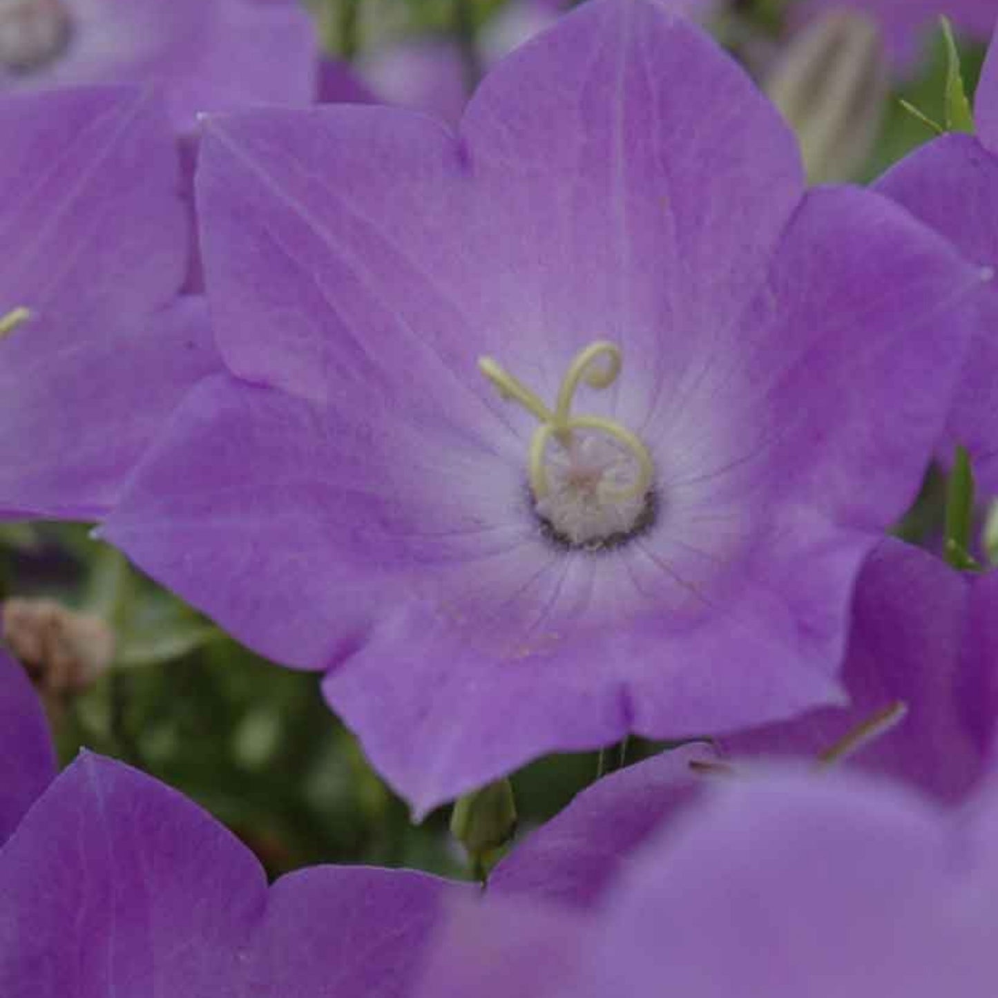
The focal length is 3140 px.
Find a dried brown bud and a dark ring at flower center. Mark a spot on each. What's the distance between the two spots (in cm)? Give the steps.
Dried brown bud: at (833, 94), depth ≈ 20.6 cm
Dark ring at flower center: at (606, 539), depth ≈ 16.8 cm
Gap across the image ≈ 3.3 cm
Depth gap = 20.6 - 16.8 = 3.8 cm
Straight-line distance = √(gap across the image² + depth gap²) = √(3.3² + 3.8²) = 5.0 cm
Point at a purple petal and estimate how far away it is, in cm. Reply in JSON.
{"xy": [600, 830], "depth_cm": 14.0}
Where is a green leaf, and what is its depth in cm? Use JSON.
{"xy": [959, 512], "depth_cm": 15.9}
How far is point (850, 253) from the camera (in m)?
0.15
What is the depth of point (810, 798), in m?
0.11
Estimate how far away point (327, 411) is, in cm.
15.7
